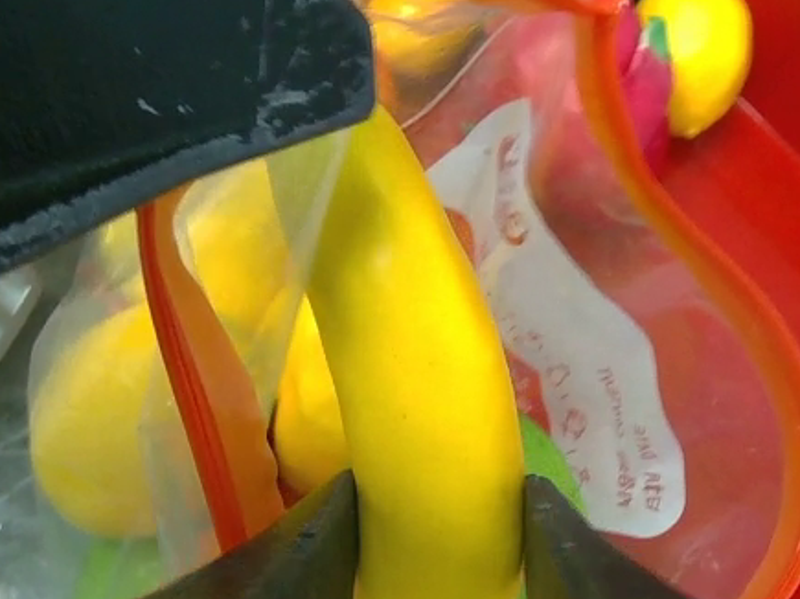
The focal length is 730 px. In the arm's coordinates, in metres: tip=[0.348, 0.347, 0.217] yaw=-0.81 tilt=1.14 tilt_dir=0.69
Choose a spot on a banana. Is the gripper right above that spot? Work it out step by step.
Banana: pixel (403, 318)
Going straight down, the gripper lands at: (439, 491)
Error right in the picture ≈ -0.010 m
Error up in the picture ≈ 0.025 m
Picture right, in the arm's axes = (cos(yaw), sin(yaw)) = (cos(-0.81), sin(-0.81)) = (0.689, -0.724)
Picture up, in the arm's axes = (-sin(yaw), cos(yaw)) = (0.724, 0.689)
Move = error right × picture right + error up × picture up = -0.010 × (0.689, -0.724) + 0.025 × (0.724, 0.689) = (0.011, 0.024) m
New position = tip + move = (0.348, 0.347) + (0.011, 0.024) = (0.359, 0.371) m
Length of the move = √(0.011² + 0.024²) = 0.026 m
Lined up (within 0.02 m)? 0.026 ≥ 0.02, so no
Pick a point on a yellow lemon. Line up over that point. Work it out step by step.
Yellow lemon: pixel (705, 15)
Going straight down, the gripper lands at: (439, 491)
Error right in the picture ≈ 0.150 m
Error up in the picture ≈ 0.266 m
Picture right, in the arm's axes = (cos(yaw), sin(yaw)) = (cos(-0.81), sin(-0.81)) = (0.689, -0.724)
Picture up, in the arm's axes = (-sin(yaw), cos(yaw)) = (0.724, 0.689)
Move = error right × picture right + error up × picture up = 0.150 × (0.689, -0.724) + 0.266 × (0.724, 0.689) = (0.296, 0.075) m
New position = tip + move = (0.348, 0.347) + (0.296, 0.075) = (0.644, 0.422) m
Length of the move = √(0.296² + 0.075²) = 0.305 m
Lined up already (within 0.02 m)? 0.305 ≥ 0.02, so no
